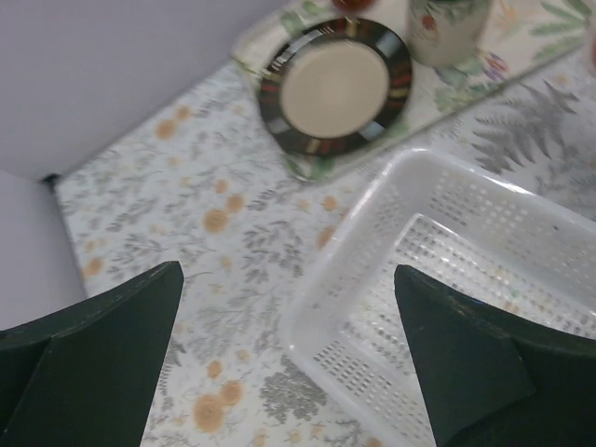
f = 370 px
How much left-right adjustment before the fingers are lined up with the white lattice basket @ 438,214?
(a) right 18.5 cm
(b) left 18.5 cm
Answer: (a) right 18.5 cm
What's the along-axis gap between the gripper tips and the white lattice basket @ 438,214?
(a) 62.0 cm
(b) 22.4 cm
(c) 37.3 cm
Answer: (b) 22.4 cm
